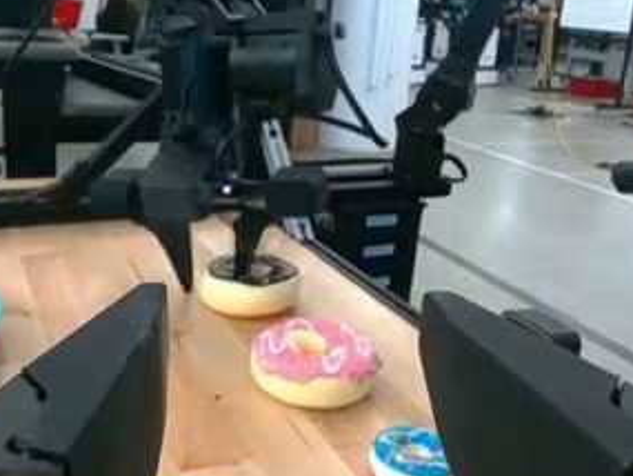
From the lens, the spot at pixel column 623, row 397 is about 7.8 cm away.
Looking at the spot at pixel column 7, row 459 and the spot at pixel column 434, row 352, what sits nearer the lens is the spot at pixel column 7, row 459.
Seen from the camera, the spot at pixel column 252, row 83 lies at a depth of 48.8 cm.
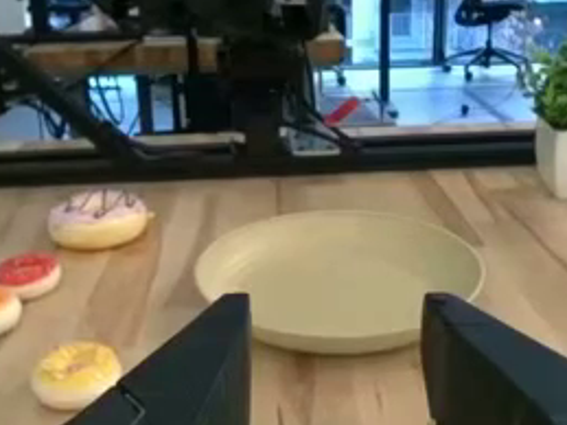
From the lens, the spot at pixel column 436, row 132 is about 82.7 cm away.
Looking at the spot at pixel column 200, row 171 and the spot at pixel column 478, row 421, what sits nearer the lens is the spot at pixel column 478, row 421.
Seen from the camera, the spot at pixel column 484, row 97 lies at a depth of 428.5 cm.
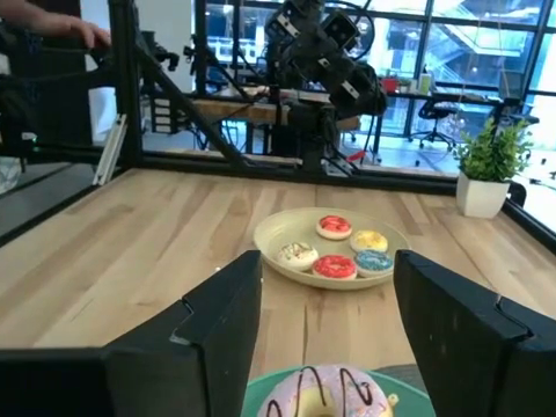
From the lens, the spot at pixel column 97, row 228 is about 52.8 cm away.
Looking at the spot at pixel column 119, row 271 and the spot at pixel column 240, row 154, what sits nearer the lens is the spot at pixel column 119, row 271.
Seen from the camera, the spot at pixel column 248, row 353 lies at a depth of 8.8 cm.
